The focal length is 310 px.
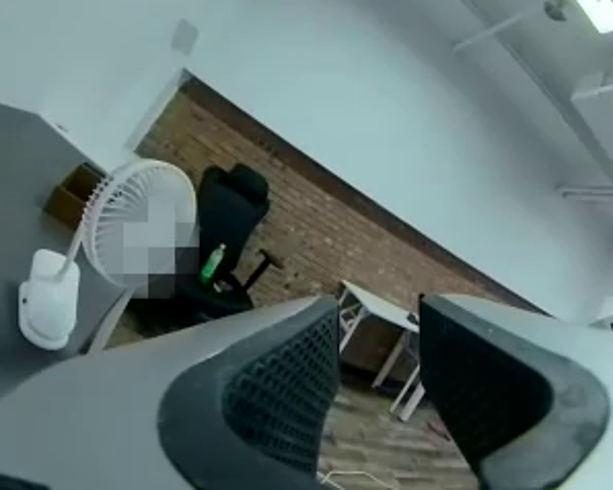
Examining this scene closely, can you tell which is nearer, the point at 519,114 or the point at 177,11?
the point at 177,11

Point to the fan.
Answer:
(48, 299)

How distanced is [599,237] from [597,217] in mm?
338

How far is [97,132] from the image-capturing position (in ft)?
5.615

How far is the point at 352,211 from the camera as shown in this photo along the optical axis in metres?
2.591

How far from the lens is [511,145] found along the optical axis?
8.682ft

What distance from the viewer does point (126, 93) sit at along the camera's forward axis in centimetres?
179.7

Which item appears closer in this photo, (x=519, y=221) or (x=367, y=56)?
(x=367, y=56)

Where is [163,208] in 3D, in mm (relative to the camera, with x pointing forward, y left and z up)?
(377, 173, 37)

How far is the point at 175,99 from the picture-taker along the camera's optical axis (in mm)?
2108

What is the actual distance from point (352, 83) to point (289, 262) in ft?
4.969

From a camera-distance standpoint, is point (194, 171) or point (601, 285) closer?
point (194, 171)

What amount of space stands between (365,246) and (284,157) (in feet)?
3.322

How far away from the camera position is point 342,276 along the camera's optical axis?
8.892ft

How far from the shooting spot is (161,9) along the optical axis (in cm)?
137.8

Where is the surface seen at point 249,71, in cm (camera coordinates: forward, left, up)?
(201.7, 45.4, 120.8)

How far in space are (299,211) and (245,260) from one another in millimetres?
554

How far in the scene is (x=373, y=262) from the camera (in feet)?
8.998
